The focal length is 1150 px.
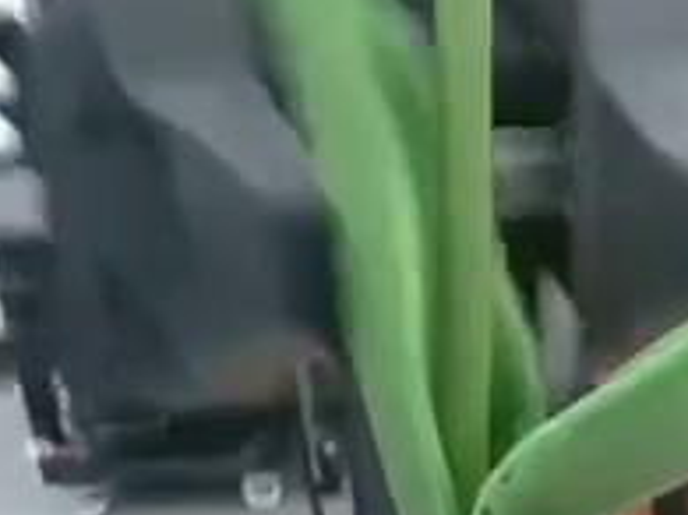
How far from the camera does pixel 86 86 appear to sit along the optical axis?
0.152m

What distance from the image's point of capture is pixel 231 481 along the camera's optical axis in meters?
2.868

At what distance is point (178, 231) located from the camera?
14.4 cm

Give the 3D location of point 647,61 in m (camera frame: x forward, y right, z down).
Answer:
(0.150, 0.039, -0.025)

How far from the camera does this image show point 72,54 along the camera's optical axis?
0.507 ft

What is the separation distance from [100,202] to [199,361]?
2.6 cm

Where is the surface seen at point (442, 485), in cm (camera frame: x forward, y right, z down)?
(9.9, 0.9, 2.0)

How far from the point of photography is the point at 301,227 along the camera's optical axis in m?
0.117

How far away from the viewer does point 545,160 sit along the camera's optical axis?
174 mm

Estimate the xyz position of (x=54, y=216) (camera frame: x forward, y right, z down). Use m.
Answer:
(0.161, -0.040, -0.005)

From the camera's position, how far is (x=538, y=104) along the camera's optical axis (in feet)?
0.571

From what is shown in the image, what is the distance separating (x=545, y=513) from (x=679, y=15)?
85 mm

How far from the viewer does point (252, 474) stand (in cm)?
286.4

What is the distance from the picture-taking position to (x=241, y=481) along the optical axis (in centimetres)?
286.5
